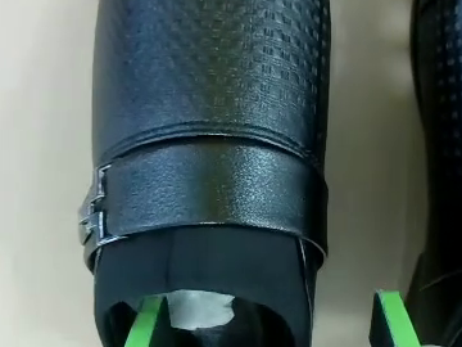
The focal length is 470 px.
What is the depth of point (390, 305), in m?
0.13
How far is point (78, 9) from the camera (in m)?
0.18
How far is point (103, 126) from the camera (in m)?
0.14
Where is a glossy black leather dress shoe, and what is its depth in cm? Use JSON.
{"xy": [204, 208], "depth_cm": 11.1}
